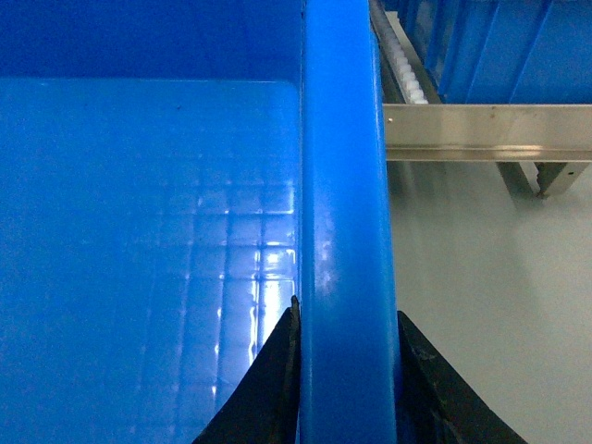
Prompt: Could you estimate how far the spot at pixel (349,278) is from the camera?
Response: From the viewpoint of this photo, the spot at pixel (349,278) is 7 centimetres away.

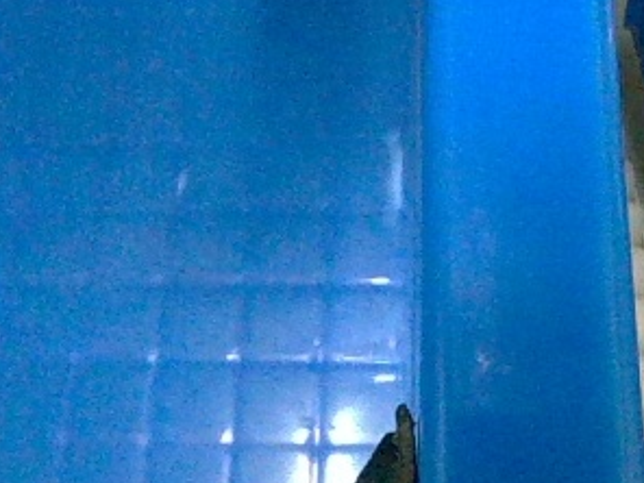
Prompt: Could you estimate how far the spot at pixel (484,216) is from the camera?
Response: From the viewpoint of this photo, the spot at pixel (484,216) is 8 centimetres away.

